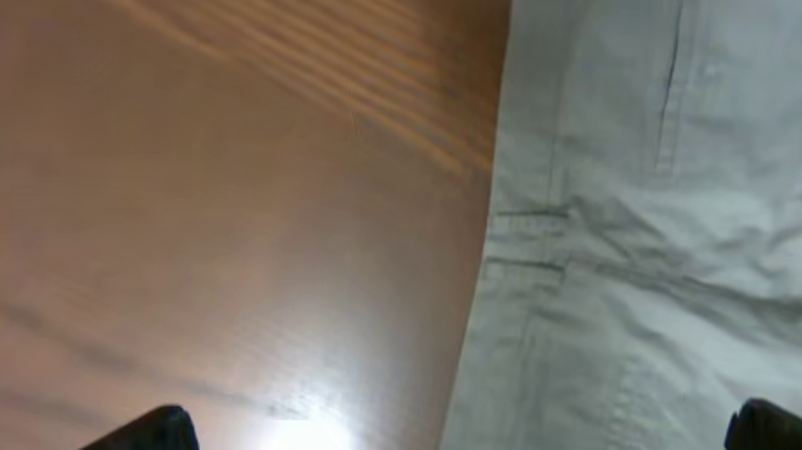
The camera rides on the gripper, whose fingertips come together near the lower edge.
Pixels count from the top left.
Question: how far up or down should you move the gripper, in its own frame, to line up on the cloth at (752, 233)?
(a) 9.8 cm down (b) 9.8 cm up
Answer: a

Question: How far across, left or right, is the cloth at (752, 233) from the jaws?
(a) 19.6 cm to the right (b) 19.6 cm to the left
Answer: a

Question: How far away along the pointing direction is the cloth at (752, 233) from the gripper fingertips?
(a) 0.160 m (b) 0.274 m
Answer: b

